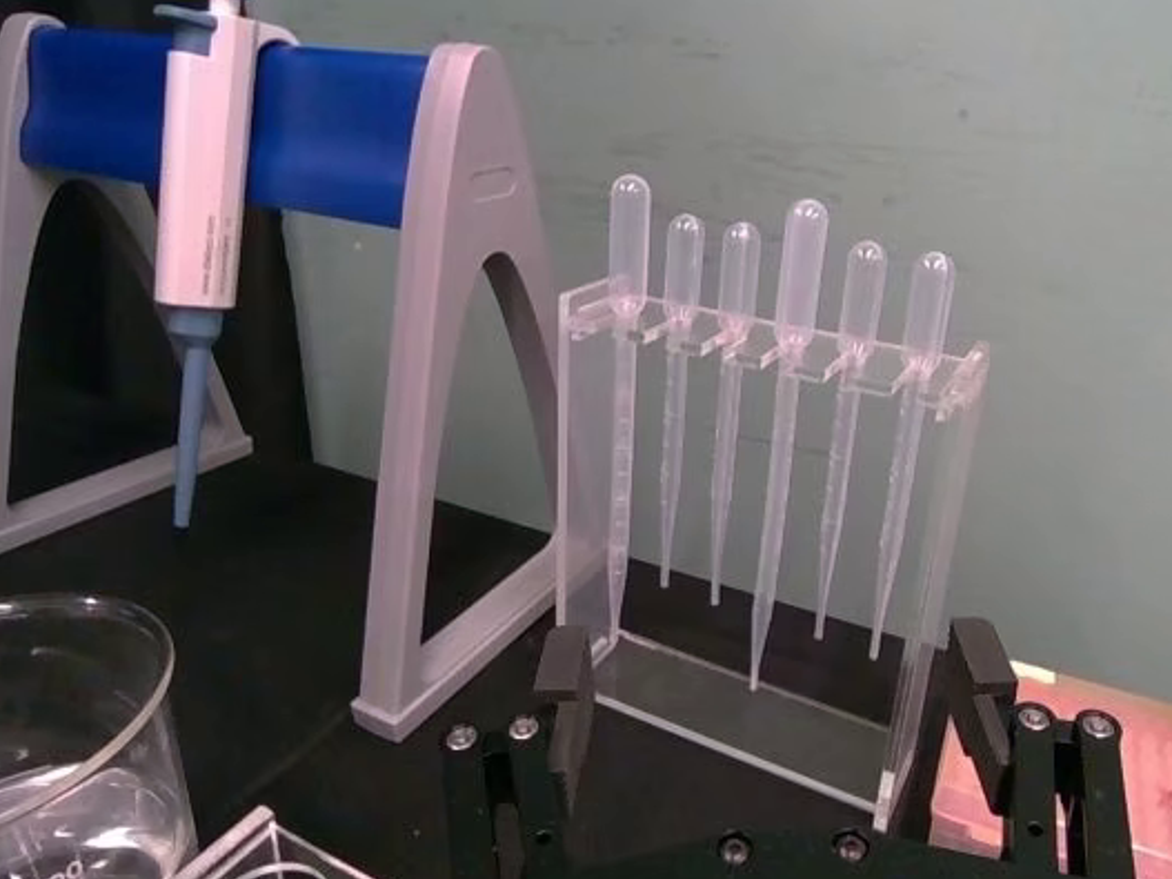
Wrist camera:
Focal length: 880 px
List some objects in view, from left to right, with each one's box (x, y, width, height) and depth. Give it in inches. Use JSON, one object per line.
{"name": "clear plastic pipette rack", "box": [558, 280, 432, 548], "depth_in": 15.0}
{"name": "clear plastic transfer pipette", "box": [607, 174, 45, 469], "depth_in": 12.6}
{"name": "clear plastic transfer pipette", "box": [661, 214, 42, 373], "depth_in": 12.6}
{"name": "clear plastic transfer pipette", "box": [709, 223, 52, 382], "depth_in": 12.3}
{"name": "clear plastic transfer pipette", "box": [749, 200, 78, 490], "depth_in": 11.8}
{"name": "clear plastic transfer pipette", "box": [814, 240, 73, 399], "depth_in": 11.6}
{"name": "clear plastic transfer pipette", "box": [870, 251, 84, 408], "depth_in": 11.1}

